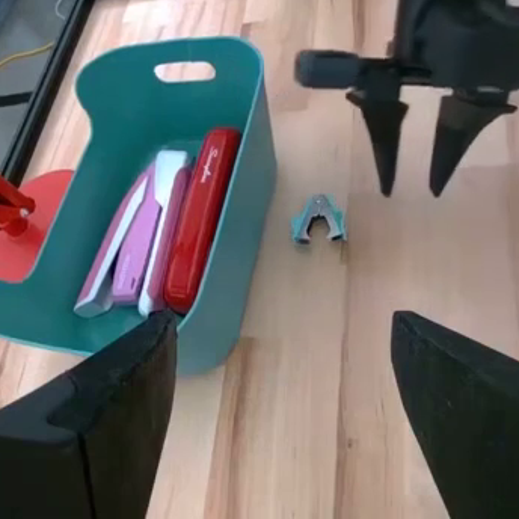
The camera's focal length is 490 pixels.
Moving from the small teal stapler remover at column 322, row 207 to the red stapler at column 195, row 216, does the horizontal pixel coordinate increase? no
Which way, left or right in the image, would the pink-and-white stapler at column 135, row 234 be shoved if the small teal stapler remover at column 322, row 207 were pushed straight into it? left
Seen from the wrist camera, should the robot steer its gripper left or right to approach the pink-and-white stapler at column 135, row 234? left
